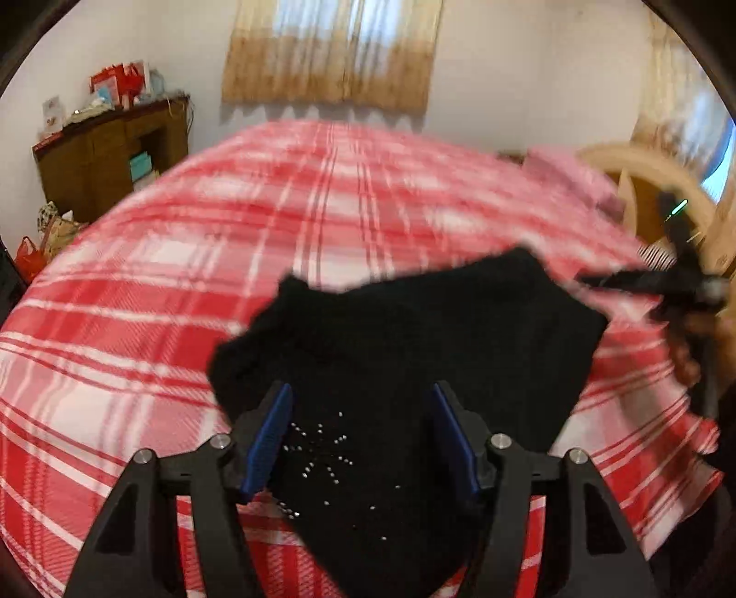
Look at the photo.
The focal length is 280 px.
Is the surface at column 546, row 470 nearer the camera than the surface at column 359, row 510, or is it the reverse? Of the surface at column 546, row 470 and the surface at column 359, row 510, nearest the camera position is the surface at column 546, row 470.
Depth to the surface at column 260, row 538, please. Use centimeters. The camera is separated from the surface at column 260, row 538 by 9.1 cm.
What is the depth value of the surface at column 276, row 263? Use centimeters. Along the camera's viewing axis, the surface at column 276, row 263 is 23.9 cm out.
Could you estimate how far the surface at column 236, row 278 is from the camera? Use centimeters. Looking through the camera, the surface at column 236, row 278 is about 21.3 cm away.
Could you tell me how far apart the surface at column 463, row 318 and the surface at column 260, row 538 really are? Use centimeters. Measured point to point, the surface at column 463, row 318 and the surface at column 260, row 538 are 20.0 cm apart.
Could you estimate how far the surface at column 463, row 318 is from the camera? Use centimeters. The camera is separated from the surface at column 463, row 318 by 21.1 cm.
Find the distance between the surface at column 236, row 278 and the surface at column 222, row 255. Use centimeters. The Euclidean distance from the surface at column 236, row 278 to the surface at column 222, row 255 measures 3.8 cm.
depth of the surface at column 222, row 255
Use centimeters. The camera depth at the surface at column 222, row 255 is 23.0 cm.
